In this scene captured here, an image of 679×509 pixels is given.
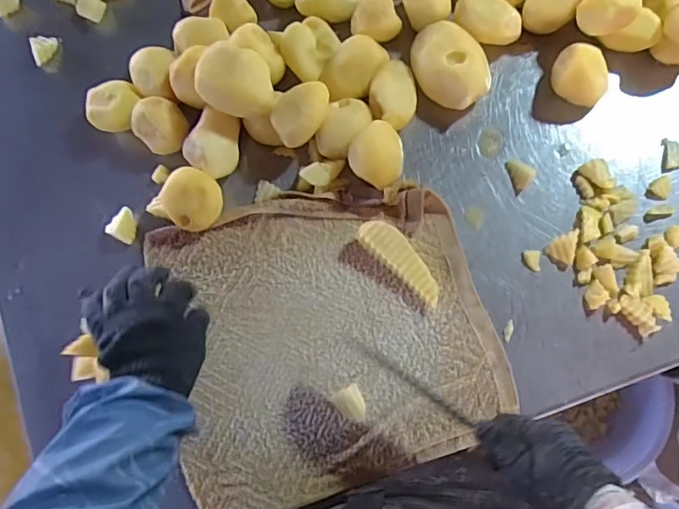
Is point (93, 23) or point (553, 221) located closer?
point (553, 221)

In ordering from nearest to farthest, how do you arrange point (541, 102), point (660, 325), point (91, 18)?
1. point (660, 325)
2. point (541, 102)
3. point (91, 18)

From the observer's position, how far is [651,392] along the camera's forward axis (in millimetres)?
1154

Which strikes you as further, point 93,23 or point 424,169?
point 93,23

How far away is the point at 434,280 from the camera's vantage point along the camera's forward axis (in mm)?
533

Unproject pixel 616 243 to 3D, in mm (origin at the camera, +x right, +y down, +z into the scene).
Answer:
(292, -11, 531)

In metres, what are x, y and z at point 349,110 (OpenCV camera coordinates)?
(0.012, -0.155, 0.561)

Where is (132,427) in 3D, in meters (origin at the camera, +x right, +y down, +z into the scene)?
(-0.163, 0.136, 0.423)

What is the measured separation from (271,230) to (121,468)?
0.269m

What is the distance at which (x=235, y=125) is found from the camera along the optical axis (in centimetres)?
58.3

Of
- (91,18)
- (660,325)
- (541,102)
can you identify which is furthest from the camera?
(91,18)

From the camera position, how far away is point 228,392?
0.548 metres

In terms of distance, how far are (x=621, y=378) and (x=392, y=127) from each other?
0.356m

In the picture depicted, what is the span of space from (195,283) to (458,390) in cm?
29.8

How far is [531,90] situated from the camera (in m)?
0.578

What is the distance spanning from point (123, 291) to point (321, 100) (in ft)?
0.891

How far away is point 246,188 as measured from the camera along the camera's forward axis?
24.03 inches

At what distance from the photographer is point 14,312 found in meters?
0.598

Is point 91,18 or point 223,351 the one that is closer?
point 223,351

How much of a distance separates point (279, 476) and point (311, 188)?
30.0 centimetres

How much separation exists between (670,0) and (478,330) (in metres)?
0.422

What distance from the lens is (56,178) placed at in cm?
61.6

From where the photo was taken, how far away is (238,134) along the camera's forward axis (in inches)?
23.04
